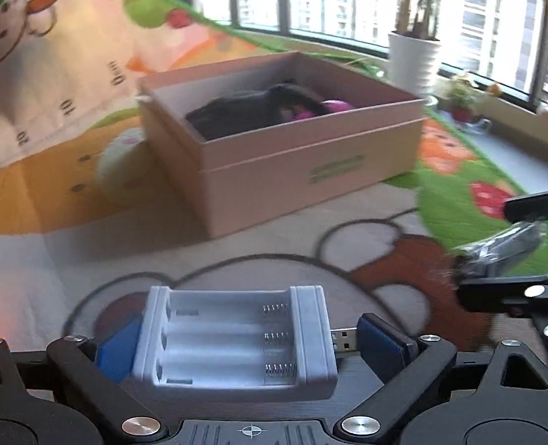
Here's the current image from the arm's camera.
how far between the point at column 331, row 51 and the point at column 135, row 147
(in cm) 234.4
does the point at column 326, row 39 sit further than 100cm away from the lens Yes.
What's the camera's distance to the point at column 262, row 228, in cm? 25.7
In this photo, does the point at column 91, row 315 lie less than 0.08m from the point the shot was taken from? No.
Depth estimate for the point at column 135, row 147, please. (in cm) 36.0
